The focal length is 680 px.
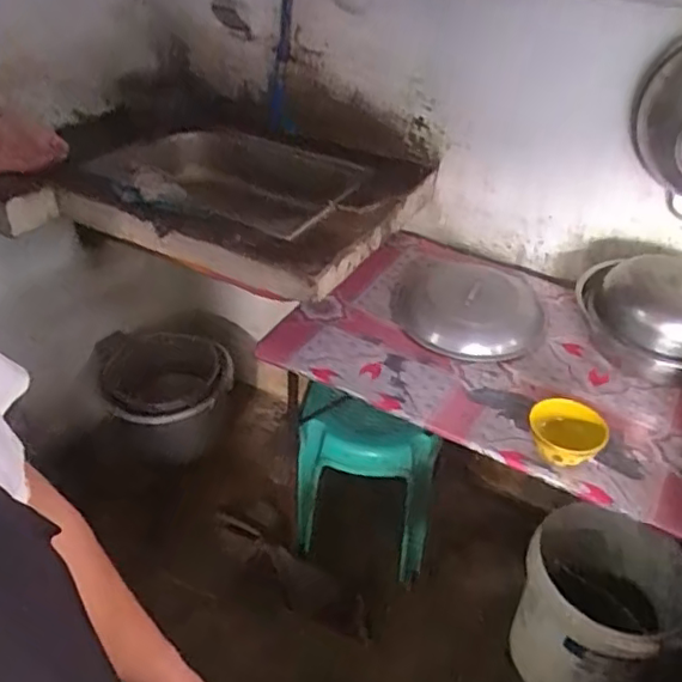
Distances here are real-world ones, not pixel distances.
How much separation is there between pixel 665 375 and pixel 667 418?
0.241 feet

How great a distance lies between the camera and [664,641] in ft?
3.954

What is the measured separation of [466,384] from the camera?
1.196 meters

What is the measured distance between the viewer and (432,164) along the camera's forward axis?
140.9cm

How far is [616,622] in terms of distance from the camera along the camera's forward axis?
1.253 metres

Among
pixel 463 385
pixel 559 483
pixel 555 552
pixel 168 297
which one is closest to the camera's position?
pixel 559 483

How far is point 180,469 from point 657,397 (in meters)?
1.194

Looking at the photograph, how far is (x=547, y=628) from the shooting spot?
1.344 m

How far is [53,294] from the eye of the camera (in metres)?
1.748

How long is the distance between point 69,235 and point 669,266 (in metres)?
1.393

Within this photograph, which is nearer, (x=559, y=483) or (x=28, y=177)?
(x=559, y=483)

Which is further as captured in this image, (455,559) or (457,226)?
(455,559)

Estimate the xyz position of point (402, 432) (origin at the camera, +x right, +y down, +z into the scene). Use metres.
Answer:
(0.136, 0.202, 1.501)

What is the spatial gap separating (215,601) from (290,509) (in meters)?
0.297

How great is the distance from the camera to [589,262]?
136.6 cm

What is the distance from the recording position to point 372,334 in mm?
1268

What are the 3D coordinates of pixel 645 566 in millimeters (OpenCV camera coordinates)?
(653, 484, 1460)

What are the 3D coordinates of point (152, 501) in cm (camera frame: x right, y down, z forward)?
(-49.1, 41.9, 177.1)

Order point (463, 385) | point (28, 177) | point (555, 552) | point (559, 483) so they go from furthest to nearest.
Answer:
point (555, 552) → point (28, 177) → point (463, 385) → point (559, 483)

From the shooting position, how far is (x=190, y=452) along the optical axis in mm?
1848

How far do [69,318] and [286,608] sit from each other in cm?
92.9

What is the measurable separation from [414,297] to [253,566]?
85.0 cm

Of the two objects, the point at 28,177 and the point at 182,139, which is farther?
the point at 182,139
